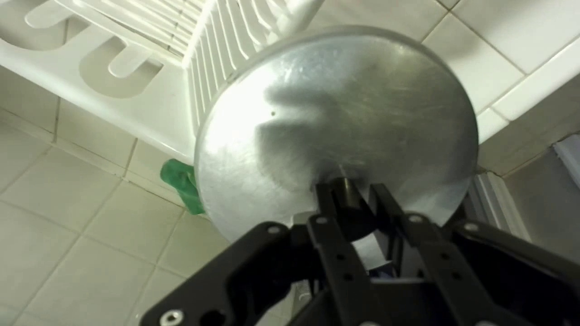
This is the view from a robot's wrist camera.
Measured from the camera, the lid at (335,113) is 155 millimeters away.
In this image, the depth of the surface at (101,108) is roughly 308 millimeters.
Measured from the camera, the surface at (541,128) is 1387 millimeters away.
